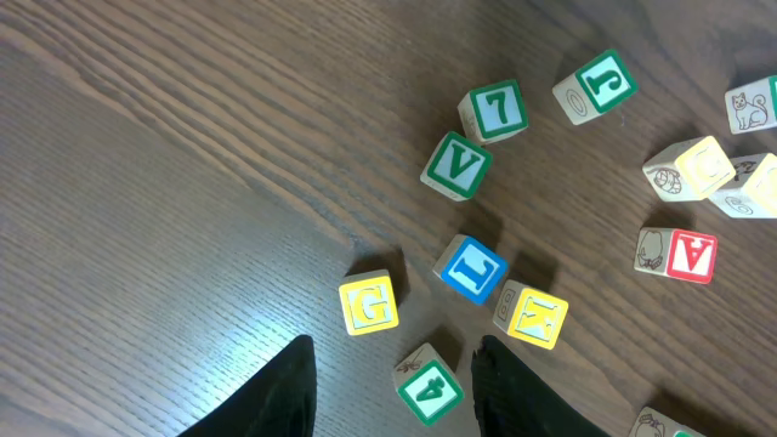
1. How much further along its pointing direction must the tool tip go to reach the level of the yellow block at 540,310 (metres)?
0.113 m
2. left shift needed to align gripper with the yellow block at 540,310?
no
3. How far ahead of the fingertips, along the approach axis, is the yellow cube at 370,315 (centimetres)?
10.8 cm
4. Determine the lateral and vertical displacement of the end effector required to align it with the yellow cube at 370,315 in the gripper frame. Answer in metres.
0.011 m left; 0.077 m down
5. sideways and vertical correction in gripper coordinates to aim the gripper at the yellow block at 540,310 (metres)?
0.088 m right; 0.078 m down
